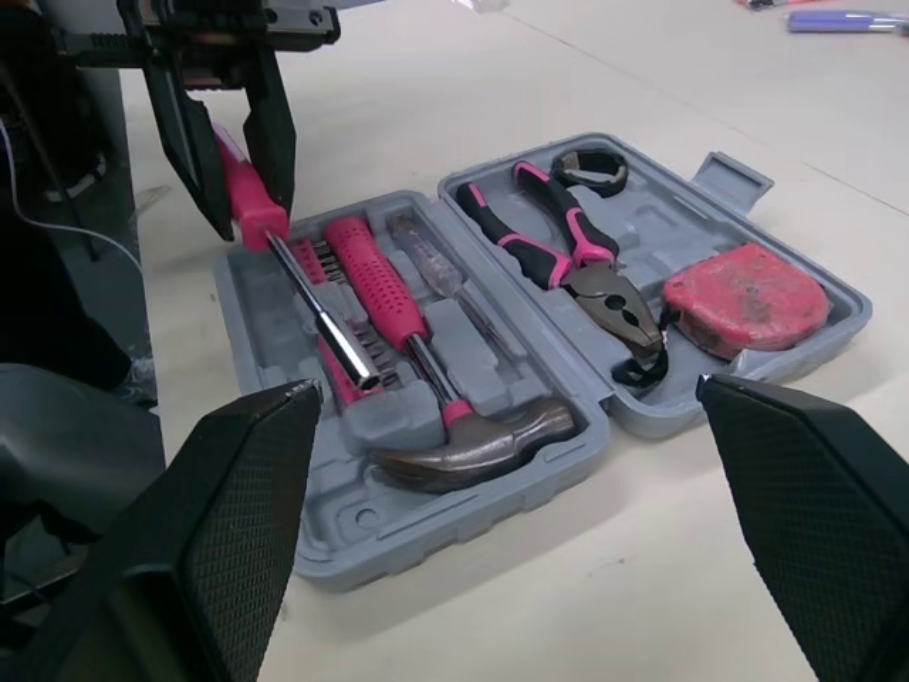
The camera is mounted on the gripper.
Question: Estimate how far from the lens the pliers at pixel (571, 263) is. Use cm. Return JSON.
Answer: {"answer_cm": 27.7}

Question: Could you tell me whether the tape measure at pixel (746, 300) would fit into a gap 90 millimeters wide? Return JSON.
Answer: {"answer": true}

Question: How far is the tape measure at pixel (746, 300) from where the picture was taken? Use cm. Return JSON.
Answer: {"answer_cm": 23.7}

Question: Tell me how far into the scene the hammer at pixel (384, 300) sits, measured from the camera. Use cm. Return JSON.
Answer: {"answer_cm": 26.0}

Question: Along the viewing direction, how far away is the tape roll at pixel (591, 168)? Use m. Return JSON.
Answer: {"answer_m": 0.349}

